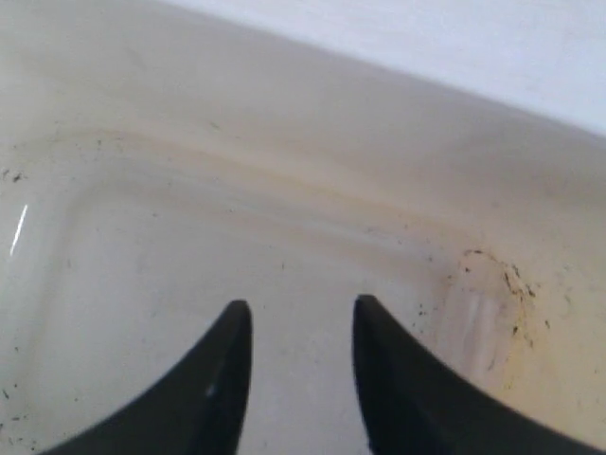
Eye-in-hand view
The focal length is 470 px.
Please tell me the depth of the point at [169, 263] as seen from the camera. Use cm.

About 20.7 cm.

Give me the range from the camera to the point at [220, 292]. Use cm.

20.8 cm.

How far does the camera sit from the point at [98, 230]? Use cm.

Depth: 20.6 cm.

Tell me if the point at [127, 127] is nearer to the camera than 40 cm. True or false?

True

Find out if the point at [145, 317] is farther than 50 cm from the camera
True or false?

False

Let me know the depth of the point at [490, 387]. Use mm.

The depth is 207 mm.

